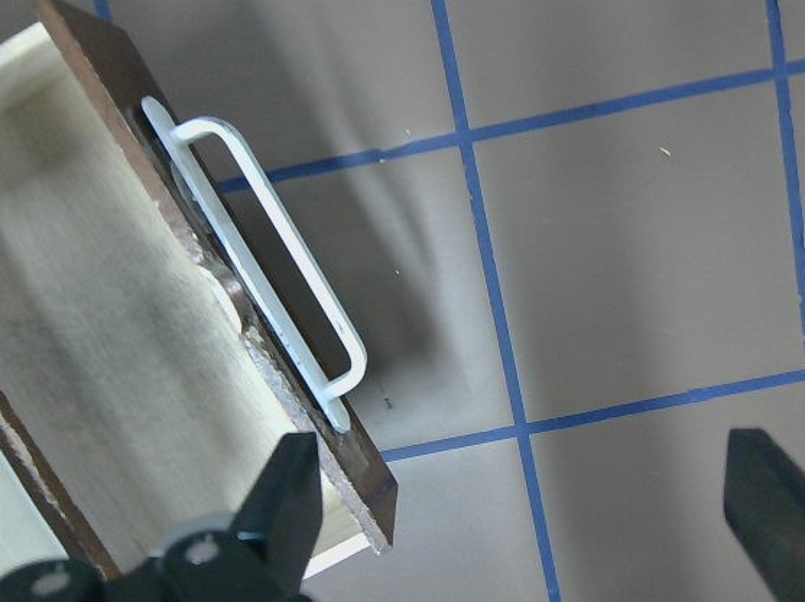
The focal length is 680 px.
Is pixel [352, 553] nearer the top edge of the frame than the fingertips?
No.

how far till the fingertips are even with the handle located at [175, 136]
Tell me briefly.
Approximately 20.1 centimetres.

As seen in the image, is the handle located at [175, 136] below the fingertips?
No.

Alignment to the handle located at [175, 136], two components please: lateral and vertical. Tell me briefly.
Move 16.8 centimetres left and 7.0 centimetres up.

